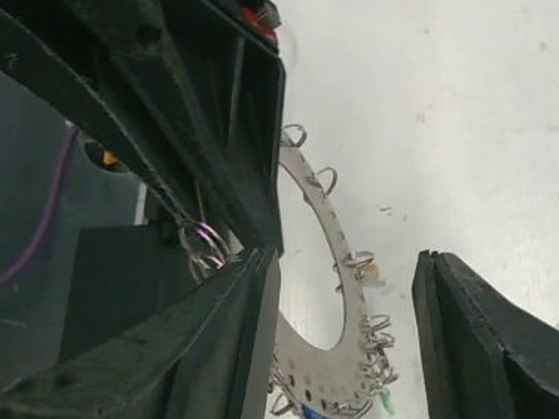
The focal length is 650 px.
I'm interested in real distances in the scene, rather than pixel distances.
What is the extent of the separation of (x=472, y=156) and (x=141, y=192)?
0.866 ft

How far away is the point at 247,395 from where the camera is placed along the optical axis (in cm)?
11.8

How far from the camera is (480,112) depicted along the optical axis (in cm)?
49.4

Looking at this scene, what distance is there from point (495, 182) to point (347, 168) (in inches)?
4.51

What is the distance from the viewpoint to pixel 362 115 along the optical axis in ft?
1.704

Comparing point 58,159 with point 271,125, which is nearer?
point 271,125

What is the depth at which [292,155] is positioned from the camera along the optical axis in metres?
0.279

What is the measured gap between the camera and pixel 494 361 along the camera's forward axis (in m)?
0.080

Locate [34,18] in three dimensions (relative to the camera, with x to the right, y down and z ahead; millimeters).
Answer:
(-72, -57, 199)

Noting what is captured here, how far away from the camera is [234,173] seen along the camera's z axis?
0.215 metres

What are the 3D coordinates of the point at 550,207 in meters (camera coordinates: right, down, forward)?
(0.198, -0.001, 0.451)

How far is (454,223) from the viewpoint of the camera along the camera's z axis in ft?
1.522

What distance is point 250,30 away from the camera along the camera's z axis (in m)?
0.234

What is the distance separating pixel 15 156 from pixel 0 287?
117 millimetres

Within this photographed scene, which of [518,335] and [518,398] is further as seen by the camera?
[518,335]

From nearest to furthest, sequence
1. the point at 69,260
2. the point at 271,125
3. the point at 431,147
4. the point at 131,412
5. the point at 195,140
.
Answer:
the point at 131,412
the point at 195,140
the point at 271,125
the point at 431,147
the point at 69,260

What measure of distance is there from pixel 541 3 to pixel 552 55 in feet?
0.181

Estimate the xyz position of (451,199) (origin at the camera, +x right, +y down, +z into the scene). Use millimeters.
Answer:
(129, -7, 471)

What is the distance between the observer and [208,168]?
8.16 inches

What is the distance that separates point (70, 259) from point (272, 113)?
33.6cm

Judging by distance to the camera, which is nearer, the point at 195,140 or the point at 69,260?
the point at 195,140

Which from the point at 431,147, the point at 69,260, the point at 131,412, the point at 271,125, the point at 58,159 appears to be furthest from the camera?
the point at 58,159

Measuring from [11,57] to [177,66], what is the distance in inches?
1.95
